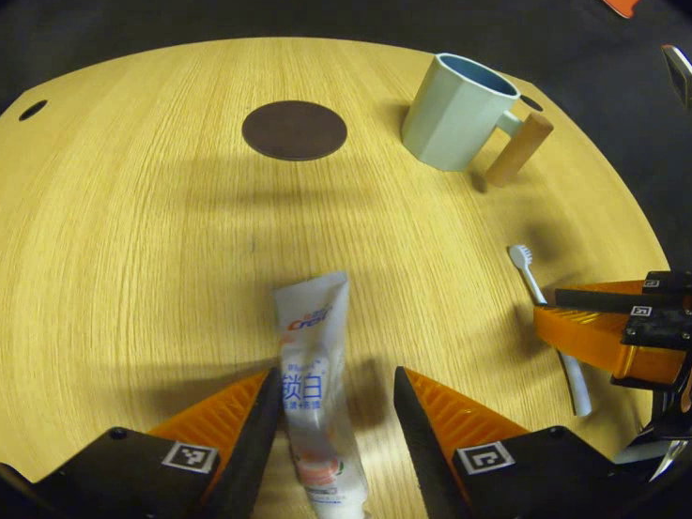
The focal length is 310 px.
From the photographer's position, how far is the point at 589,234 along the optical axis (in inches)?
10.32

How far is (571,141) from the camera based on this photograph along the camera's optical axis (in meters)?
0.38

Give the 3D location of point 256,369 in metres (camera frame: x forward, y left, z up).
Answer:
(0.144, 0.047, -0.066)

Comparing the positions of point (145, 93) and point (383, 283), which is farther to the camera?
point (145, 93)

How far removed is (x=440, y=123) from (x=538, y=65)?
0.58m

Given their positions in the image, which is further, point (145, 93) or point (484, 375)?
point (145, 93)

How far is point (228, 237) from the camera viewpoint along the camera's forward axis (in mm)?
174

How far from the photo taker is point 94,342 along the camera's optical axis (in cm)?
12.5

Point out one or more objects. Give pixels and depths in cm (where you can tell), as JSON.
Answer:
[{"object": "wooden desktop", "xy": [112, 234], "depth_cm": 15.6}, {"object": "cup", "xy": [454, 116], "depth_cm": 19.0}, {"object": "white toothpaste tube", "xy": [311, 346]}, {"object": "toothbrush", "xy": [523, 267], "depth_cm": 20.6}]

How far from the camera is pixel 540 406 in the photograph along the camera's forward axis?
16.2cm

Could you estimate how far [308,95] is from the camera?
25.9 cm

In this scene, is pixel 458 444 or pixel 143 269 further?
pixel 143 269

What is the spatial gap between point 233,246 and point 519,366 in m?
0.21

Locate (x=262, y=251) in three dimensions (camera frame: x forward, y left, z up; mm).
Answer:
(174, 50, 5)

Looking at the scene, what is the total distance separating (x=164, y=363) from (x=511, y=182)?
1.085ft

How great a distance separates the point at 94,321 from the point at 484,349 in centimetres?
24.7

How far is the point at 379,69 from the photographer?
32.1 cm

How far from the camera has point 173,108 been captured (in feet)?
0.72
